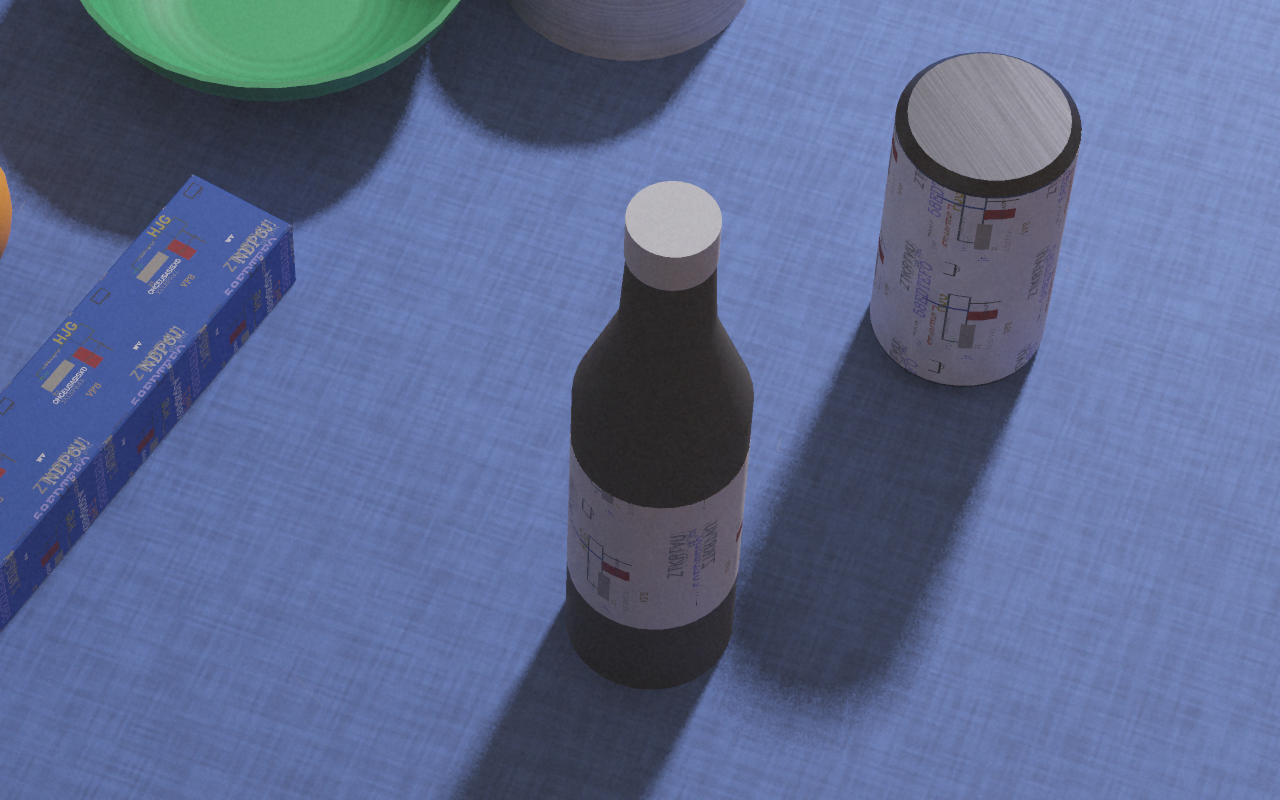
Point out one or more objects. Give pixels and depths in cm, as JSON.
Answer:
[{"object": "can", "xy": [973, 217], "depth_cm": 137.8}]

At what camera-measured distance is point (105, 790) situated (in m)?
1.35

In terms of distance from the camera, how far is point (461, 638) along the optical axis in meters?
1.40

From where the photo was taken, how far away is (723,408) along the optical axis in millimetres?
1270

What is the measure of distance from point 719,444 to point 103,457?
0.823 ft

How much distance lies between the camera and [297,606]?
4.597ft

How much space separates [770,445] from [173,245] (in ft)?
0.76

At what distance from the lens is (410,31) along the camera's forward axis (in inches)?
60.54

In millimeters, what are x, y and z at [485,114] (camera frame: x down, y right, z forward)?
(-112, -60, 1535)

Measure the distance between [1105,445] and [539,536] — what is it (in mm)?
213

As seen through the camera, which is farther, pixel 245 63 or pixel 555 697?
pixel 245 63

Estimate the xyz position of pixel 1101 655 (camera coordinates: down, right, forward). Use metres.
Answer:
(0.091, 0.164, 1.400)

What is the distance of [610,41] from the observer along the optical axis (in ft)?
5.07

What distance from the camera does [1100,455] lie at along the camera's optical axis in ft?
4.76

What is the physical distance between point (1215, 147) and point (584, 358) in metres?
0.36

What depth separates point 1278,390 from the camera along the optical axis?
146.9 cm

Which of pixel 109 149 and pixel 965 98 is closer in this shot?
pixel 965 98
